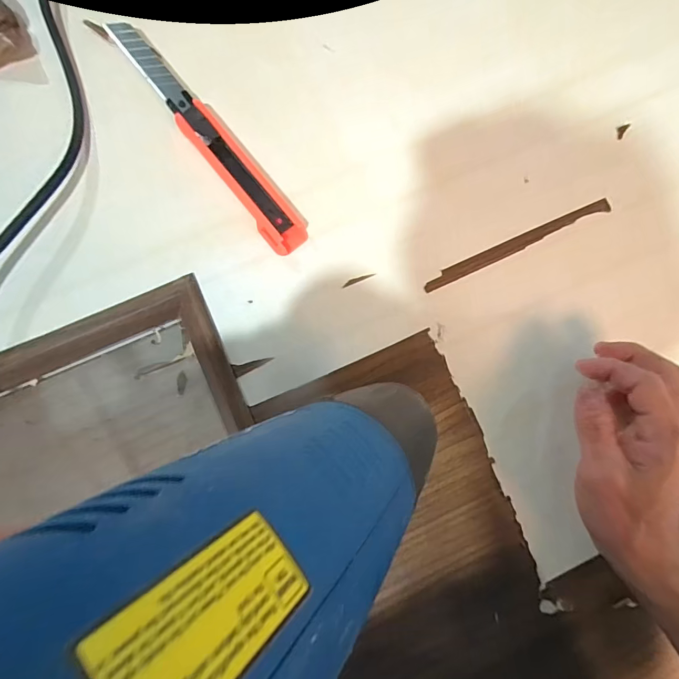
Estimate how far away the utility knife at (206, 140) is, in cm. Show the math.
Opposite edges: (124, 22), (298, 247)
True size across the view ≈ 22.8 cm
Size in pixels = √((298 − 124)² + (247 − 22)²) = 284 px
Focal length ≈ 410 px
Distance = focal length × true size / size in pixels = 410 × 22.8 / 284 = 32.9 cm
